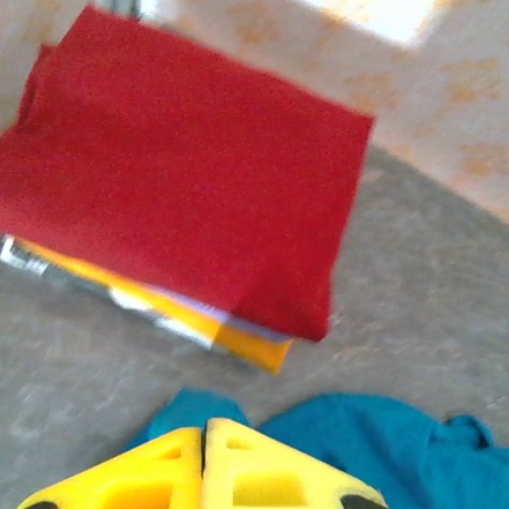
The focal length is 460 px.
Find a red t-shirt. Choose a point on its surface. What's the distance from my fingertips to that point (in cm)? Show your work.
Where the fingertips would meet: pixel (210, 446), depth ≈ 9.4 cm
Red t-shirt: pixel (176, 173), depth ≈ 30.8 cm
Forward = object depth − fingertip depth = 30.8 − 9.4 = 21.4 cm
Right of the fingertips ≈ -2.0 cm
Down from the fingertips ≈ -10.6 cm
Straight-line distance = √(forward² + right² + down²) = √(21.4² + (-2.0)² + (-10.6)²) = 24.0 cm
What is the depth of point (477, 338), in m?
0.44
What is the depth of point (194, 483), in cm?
6.7
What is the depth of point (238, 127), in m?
0.33
